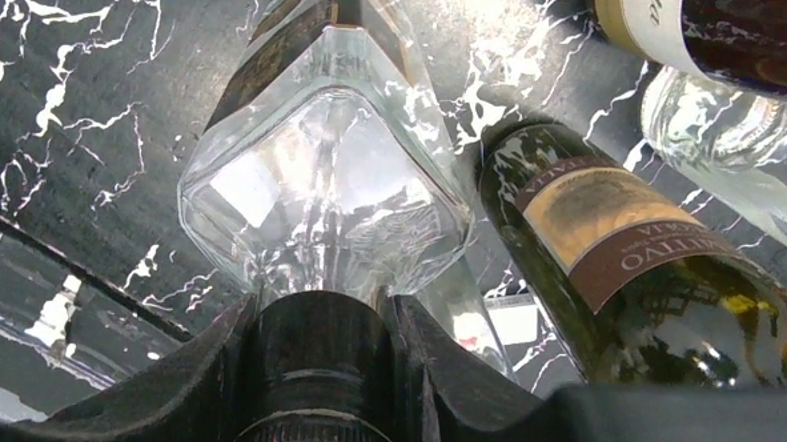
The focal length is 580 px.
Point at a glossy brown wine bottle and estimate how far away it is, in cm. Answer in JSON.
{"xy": [673, 314], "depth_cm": 18.2}
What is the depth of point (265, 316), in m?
0.121
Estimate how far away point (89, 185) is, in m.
0.352
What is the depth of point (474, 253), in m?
0.385
